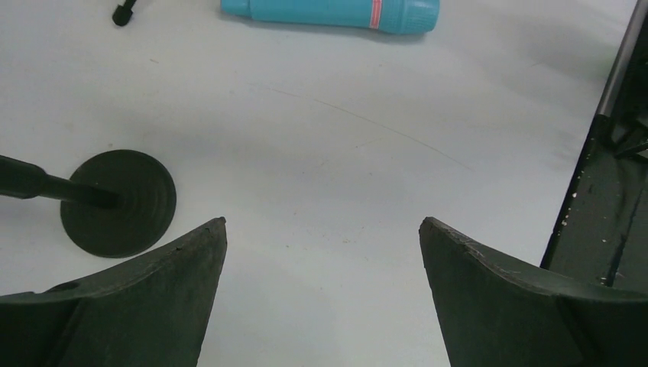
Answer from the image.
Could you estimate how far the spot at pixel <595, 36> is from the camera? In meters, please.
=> 0.375 m
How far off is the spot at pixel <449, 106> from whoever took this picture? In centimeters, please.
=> 35.8 cm
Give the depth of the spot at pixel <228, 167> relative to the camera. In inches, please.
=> 13.5 in
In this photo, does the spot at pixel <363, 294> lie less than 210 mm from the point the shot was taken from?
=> no
